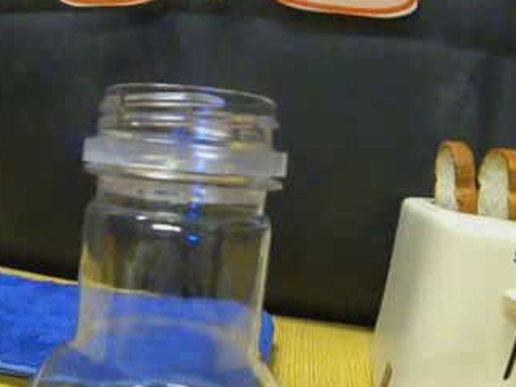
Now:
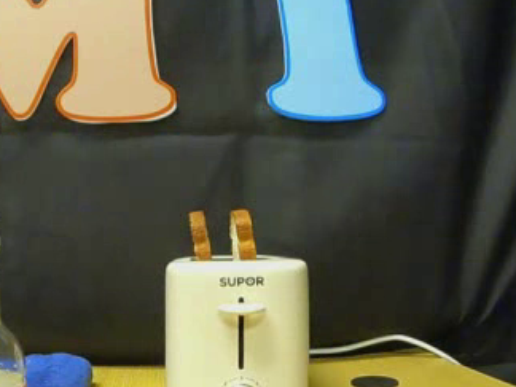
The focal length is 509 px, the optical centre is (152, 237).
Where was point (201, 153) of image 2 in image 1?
[445, 68]
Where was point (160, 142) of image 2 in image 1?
[393, 46]
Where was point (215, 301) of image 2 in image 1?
[499, 282]
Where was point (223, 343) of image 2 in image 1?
[494, 341]
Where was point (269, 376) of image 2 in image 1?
out of view
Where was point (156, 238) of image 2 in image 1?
[380, 167]
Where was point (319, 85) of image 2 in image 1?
out of view
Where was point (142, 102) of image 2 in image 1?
out of view
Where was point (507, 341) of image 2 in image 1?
out of view
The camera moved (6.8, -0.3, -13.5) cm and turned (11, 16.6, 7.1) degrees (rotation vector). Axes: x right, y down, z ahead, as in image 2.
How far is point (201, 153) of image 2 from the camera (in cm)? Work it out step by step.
Same point in image 1: (445, 68)
Lens distortion: too large to triangulate
Estimated depth ≈ 62.0 cm
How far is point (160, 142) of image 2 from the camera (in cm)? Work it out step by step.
Same point in image 1: (393, 46)
Lens distortion: too large to triangulate
Estimated depth ≈ 62.3 cm
